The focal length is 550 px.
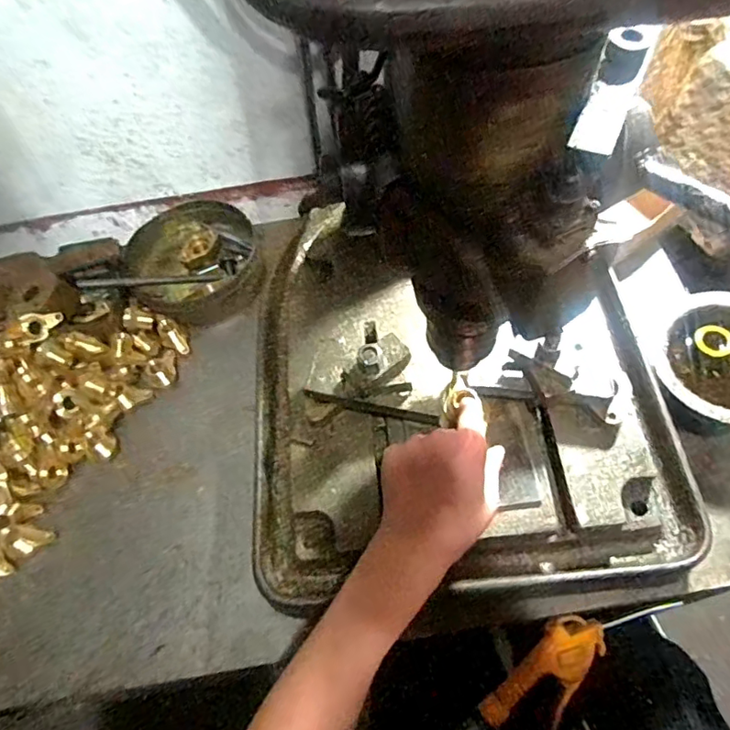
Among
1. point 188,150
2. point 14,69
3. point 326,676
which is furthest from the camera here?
point 188,150

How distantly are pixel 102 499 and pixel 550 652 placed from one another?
45.6 cm

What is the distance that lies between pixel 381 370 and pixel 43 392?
36.3cm

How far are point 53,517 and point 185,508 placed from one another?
13.1 cm

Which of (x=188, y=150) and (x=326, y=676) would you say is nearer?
(x=326, y=676)

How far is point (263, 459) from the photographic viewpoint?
0.506 m

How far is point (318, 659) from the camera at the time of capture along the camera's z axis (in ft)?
1.112

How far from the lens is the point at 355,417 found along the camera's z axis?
503 millimetres

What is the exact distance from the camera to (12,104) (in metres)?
1.113

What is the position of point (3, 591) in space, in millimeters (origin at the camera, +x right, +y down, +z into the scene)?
(-339, 212, 520)

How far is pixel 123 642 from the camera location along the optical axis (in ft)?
1.627

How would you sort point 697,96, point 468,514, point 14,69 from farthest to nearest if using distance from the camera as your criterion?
point 14,69
point 697,96
point 468,514

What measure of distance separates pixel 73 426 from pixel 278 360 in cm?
22.5

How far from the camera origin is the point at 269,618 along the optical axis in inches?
19.48

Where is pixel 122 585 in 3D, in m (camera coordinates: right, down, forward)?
(-0.230, 0.209, 0.525)

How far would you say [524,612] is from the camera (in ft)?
1.661

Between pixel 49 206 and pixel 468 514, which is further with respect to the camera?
pixel 49 206

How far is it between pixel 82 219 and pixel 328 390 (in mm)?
1187

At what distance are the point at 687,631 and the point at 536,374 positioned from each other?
0.868m

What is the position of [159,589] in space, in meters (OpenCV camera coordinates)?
(-0.193, 0.211, 0.521)

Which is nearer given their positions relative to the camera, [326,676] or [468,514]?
[326,676]

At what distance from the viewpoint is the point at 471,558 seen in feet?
1.507

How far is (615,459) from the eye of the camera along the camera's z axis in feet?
1.505
